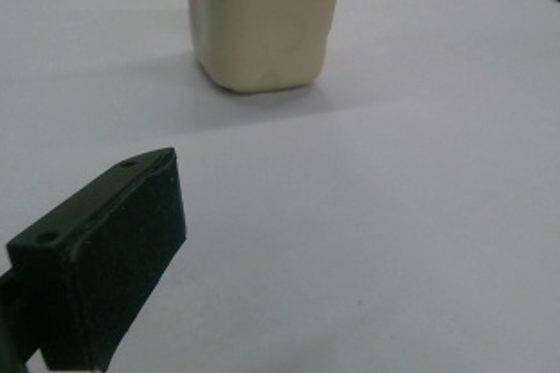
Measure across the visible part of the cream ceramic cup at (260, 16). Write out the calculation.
Real size ≈ 9.4 cm
Edges: (189, 16), (332, 16)
Apparent size = 332 − 189 = 143 px
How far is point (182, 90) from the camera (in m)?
0.26
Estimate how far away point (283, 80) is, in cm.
26.6
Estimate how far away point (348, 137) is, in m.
0.25
